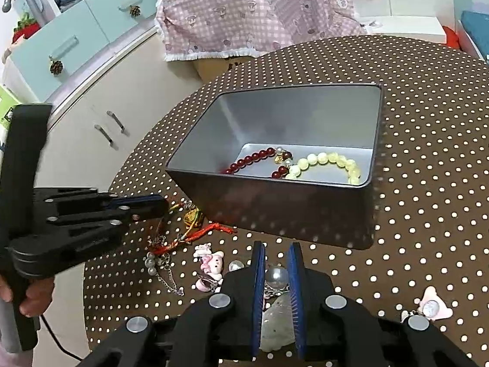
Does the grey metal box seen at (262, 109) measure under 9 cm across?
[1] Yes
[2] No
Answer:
2
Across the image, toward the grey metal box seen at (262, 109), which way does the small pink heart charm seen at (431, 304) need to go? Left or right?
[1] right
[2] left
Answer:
2
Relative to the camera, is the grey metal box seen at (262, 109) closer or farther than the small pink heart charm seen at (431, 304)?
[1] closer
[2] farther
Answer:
2
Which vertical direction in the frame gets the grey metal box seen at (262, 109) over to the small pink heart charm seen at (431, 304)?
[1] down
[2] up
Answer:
1
